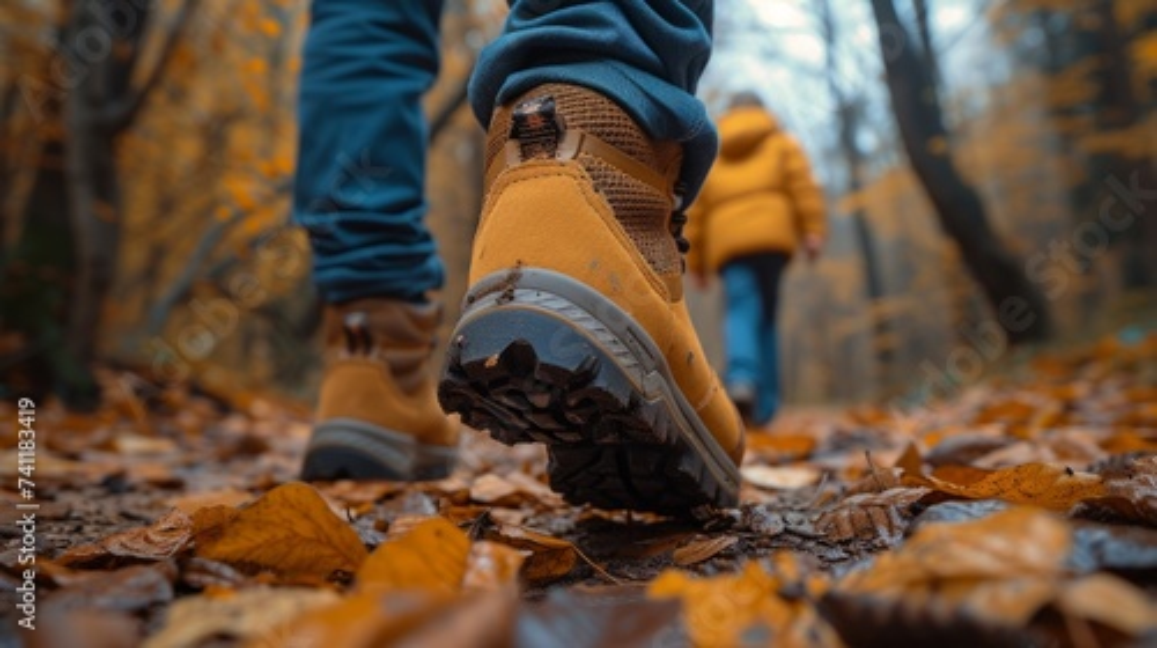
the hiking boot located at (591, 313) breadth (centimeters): 12.2
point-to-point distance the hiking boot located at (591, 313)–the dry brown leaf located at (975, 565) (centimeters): 24.1
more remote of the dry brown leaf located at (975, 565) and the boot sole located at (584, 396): boot sole
